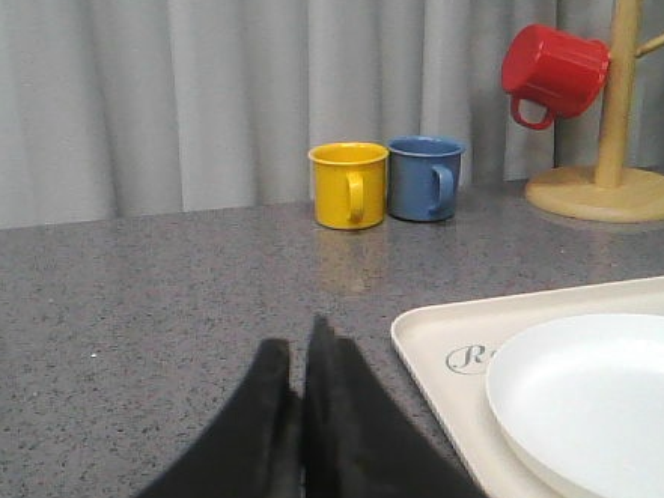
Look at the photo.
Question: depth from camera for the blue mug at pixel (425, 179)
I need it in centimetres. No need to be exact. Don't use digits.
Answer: sixty-eight centimetres

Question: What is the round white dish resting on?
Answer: A cream-coloured tray

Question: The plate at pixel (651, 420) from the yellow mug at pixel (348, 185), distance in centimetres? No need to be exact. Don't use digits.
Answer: thirty-four centimetres

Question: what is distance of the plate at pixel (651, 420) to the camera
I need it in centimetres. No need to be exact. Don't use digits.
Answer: forty centimetres

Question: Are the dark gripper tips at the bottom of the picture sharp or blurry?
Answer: Blurry and out of focus

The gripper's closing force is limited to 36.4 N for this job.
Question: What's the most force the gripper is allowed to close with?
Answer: The closing force is limited to 36.4 N.

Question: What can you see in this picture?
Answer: There are several mugs, a wooden stand, a white dish, a tray, a speckled tabletop, a grey curtain and dark gripper fingers.

